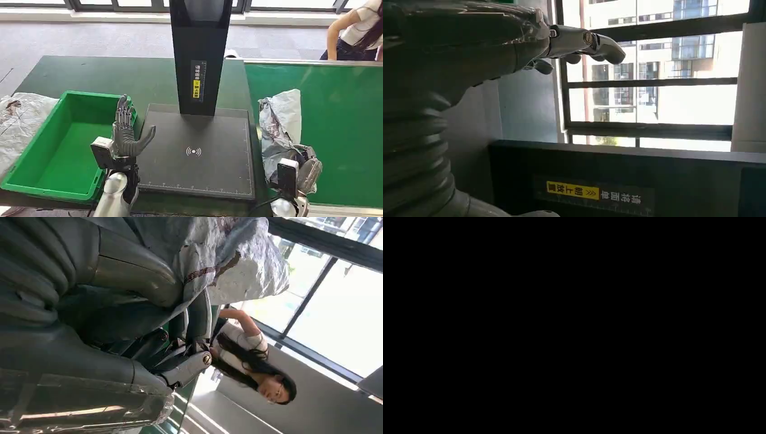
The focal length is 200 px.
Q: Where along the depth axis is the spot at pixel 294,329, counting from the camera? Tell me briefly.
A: It's about 2.68 metres away.
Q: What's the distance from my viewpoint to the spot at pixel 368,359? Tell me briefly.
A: 2.30 metres.
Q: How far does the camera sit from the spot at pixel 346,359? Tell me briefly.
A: Somewhere near 2.45 metres.
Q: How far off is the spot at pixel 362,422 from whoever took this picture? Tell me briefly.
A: Estimated at 2.16 metres.
